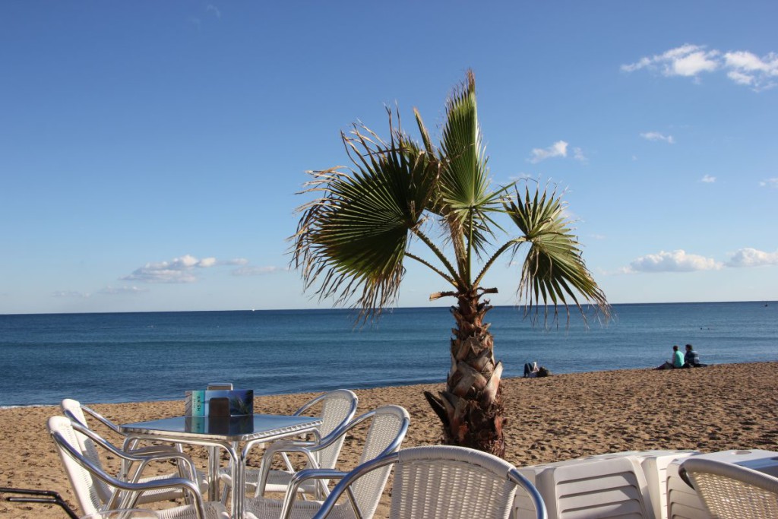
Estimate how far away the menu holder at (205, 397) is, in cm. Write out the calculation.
Endpoints: (185, 403), (253, 403)
True size ≈ 34.8 cm
Size in the image = 253 - 185 = 68 px
Focal length ≈ 660 px
Depth = focal length × true size / size in the image = 660 × 34.8 / 68 = 337.8 cm
